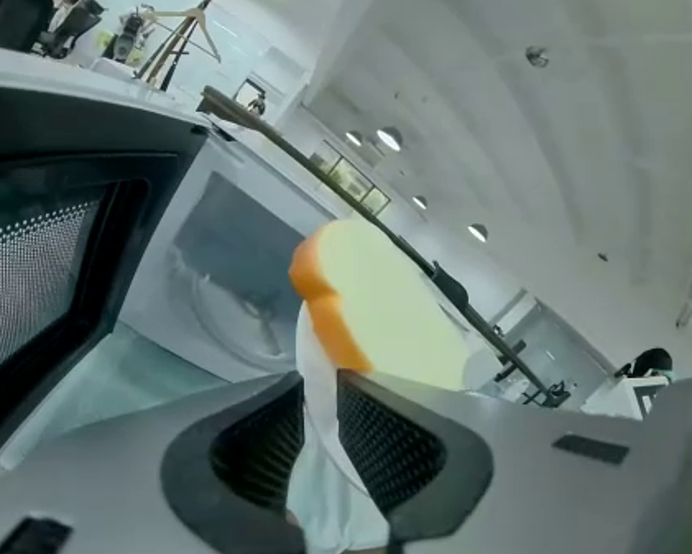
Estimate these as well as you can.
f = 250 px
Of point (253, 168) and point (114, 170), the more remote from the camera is point (253, 168).
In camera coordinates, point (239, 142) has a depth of 157 millimetres.
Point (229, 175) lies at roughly 169 millimetres from the camera.
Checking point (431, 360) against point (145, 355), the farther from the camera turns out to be point (145, 355).
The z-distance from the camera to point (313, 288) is 123 millimetres.
